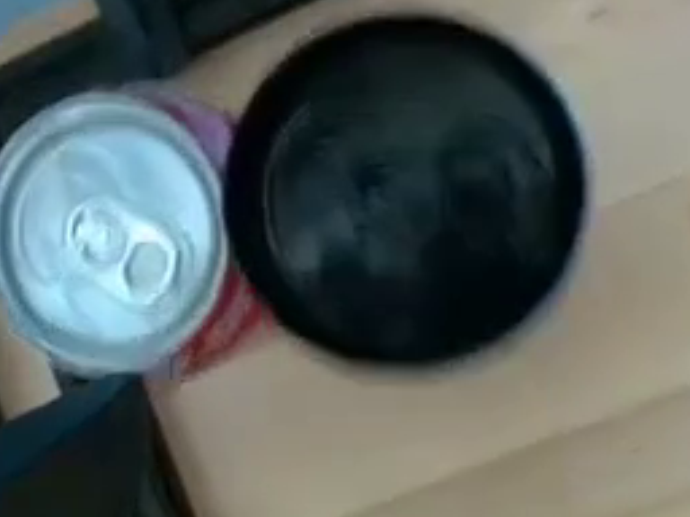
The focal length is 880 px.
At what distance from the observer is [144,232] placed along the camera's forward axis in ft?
0.578

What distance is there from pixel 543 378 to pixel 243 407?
0.337 ft

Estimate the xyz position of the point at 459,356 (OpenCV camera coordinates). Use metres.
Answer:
(0.017, 0.015, 0.132)

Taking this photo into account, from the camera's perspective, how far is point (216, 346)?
0.184 meters

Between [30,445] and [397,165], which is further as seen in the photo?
[397,165]

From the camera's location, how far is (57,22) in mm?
310

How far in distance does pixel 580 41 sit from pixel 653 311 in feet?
0.292

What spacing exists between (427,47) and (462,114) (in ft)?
0.037

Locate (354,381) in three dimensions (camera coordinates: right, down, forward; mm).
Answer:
(3, 42, 296)

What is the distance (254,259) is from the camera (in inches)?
5.41

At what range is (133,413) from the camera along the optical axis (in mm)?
103

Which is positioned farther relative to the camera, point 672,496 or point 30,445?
point 672,496

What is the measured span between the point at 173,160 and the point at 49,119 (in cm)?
2.9

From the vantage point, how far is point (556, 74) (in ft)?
0.917

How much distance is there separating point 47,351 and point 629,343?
0.180 meters

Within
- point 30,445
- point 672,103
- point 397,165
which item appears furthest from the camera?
point 672,103

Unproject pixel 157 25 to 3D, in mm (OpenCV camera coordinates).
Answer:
(-60, -74, 280)

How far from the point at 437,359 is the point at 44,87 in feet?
0.699

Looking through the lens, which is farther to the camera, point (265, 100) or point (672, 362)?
point (672, 362)

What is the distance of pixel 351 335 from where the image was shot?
0.443 feet

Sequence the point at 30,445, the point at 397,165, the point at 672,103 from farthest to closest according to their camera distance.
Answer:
the point at 672,103
the point at 397,165
the point at 30,445

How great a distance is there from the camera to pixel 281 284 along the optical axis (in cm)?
13.7

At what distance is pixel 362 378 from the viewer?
29.5cm
